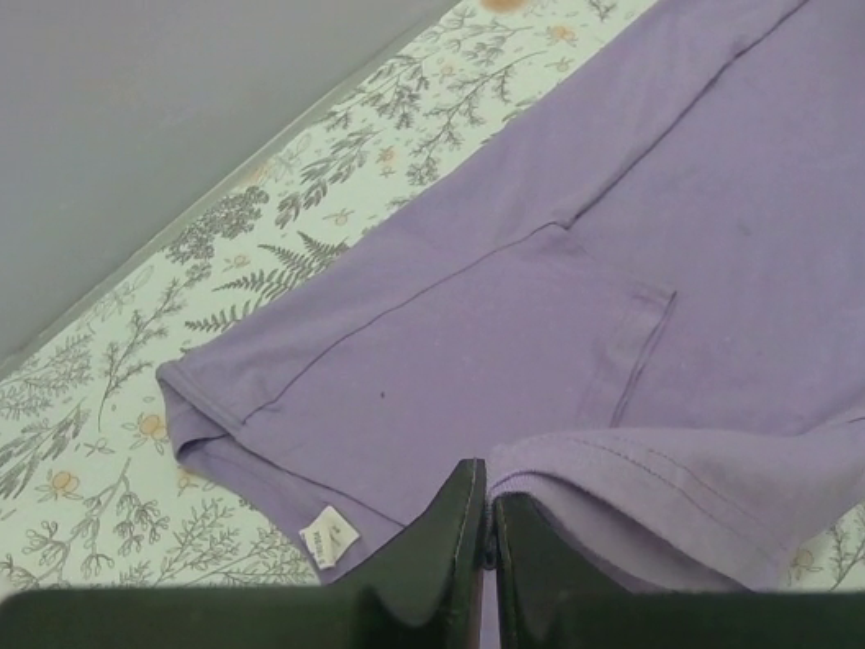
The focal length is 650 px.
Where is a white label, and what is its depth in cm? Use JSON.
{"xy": [328, 536], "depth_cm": 33.2}
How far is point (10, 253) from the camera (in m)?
0.41
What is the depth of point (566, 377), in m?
0.36
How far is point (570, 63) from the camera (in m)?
0.49
